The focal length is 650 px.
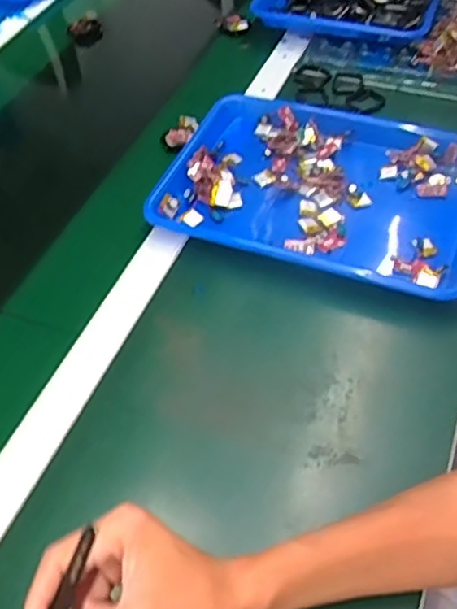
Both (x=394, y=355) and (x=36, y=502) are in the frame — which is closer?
(x=36, y=502)

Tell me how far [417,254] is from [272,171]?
18.8 cm

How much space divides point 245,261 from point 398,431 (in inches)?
9.14

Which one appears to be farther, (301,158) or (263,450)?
(301,158)

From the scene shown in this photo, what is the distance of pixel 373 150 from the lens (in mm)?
753

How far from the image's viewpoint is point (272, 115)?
30.69 inches

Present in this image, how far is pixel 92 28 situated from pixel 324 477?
0.779m

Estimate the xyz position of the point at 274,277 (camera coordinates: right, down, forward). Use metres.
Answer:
(0.046, -0.027, 0.650)

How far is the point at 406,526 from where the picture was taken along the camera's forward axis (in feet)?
1.334

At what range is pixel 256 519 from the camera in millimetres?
491

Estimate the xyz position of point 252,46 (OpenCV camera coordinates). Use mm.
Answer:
(34, -370, 943)

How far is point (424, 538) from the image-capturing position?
0.409 meters

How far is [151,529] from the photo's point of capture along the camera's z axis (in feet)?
1.255

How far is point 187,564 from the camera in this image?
0.378m

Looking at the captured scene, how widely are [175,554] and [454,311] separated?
0.354 meters

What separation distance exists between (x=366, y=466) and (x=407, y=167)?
14.25 inches

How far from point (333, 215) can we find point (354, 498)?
0.305 metres

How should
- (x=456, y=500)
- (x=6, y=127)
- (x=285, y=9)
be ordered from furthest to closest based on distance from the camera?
(x=6, y=127) → (x=285, y=9) → (x=456, y=500)

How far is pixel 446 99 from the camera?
0.829 meters

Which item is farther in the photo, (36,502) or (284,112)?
(284,112)

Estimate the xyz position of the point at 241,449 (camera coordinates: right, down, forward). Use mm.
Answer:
(10, 116, 516)

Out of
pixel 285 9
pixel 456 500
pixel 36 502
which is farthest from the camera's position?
pixel 285 9

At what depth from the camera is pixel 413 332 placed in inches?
23.85
